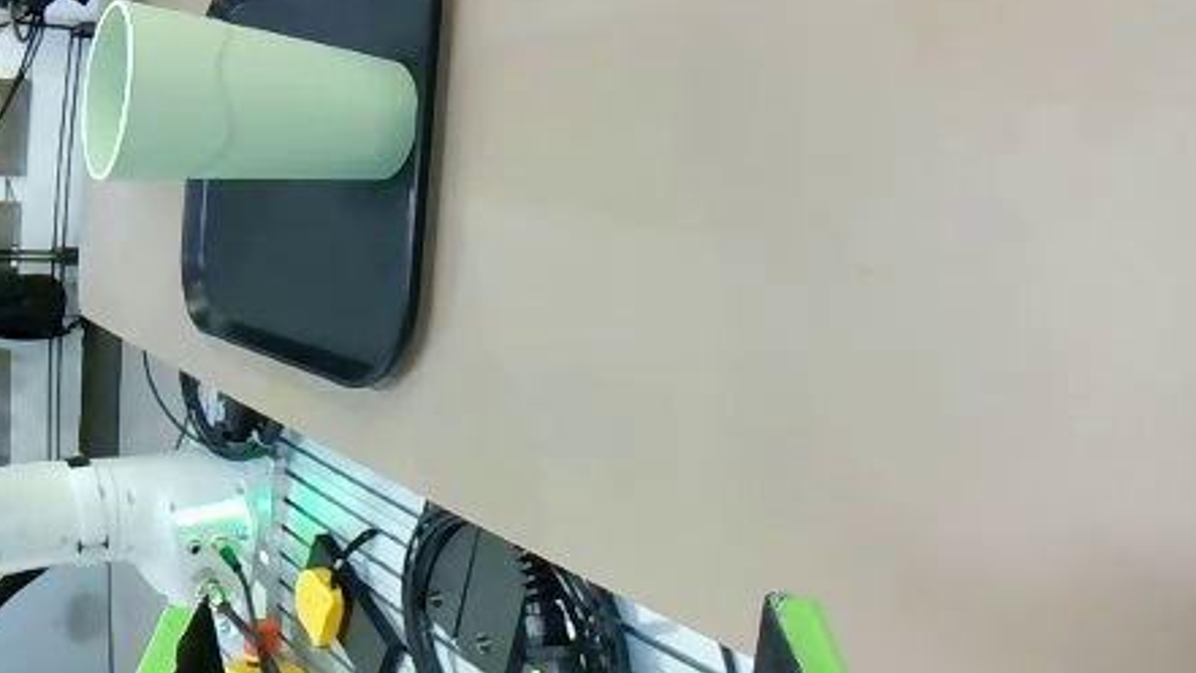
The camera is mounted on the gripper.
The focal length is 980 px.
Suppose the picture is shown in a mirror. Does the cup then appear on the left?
No.

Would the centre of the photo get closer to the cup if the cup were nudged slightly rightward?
Yes.

